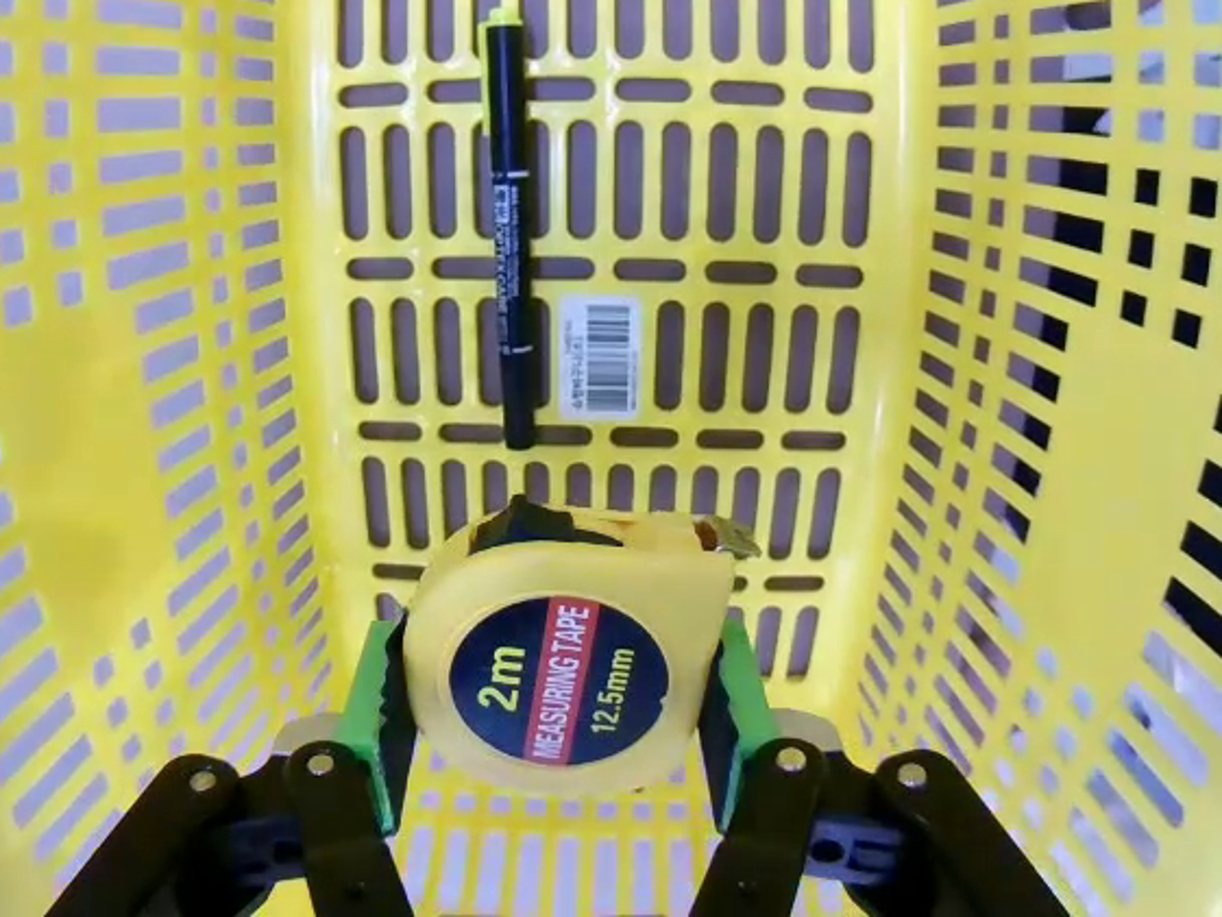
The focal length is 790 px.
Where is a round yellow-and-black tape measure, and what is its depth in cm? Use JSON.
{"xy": [569, 658], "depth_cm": 12.3}
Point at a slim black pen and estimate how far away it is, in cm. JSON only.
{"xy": [506, 218], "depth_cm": 21.8}
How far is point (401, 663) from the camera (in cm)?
12.9
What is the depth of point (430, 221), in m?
0.232
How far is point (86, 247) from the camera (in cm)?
14.3
